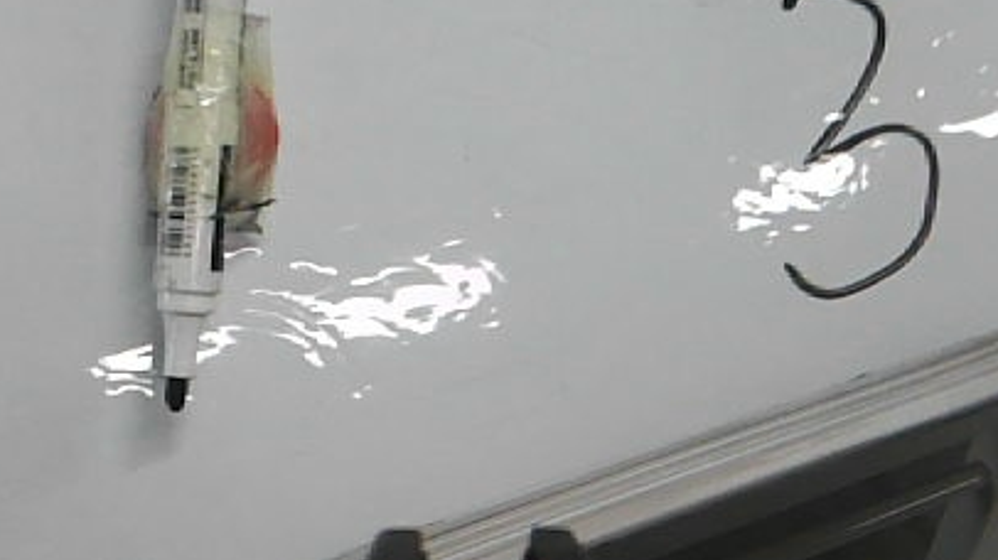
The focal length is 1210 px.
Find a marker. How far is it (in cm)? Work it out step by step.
Pixel: (202, 119)
Edge pixels: (162, 93), (238, 98)
Span in the image = sqrt((238 - 162)**2 + (98 - 93)**2) = 76 px
Physical span ~ 1.6 cm
Depth = focal length * physical span / span in the image = 1210 * 1.6 / 76 = 25.5 cm
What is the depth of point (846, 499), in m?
0.351
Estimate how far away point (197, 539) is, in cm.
28.6
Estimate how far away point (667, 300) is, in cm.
33.0
